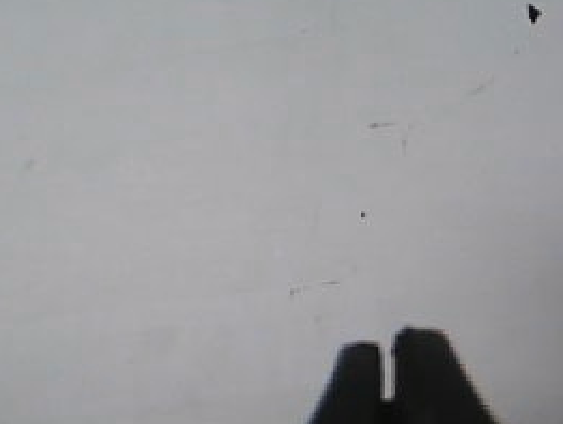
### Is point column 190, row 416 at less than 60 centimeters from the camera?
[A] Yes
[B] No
[A]

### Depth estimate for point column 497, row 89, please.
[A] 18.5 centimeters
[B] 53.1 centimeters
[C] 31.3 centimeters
[C]

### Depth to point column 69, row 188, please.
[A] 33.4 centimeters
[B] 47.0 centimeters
[A]

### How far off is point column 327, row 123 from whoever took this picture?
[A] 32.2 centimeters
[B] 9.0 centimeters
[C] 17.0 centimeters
[A]

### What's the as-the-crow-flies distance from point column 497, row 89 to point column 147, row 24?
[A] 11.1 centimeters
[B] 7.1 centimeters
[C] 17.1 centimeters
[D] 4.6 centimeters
[A]

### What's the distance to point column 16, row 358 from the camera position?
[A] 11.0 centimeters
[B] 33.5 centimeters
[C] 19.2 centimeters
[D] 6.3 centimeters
[B]

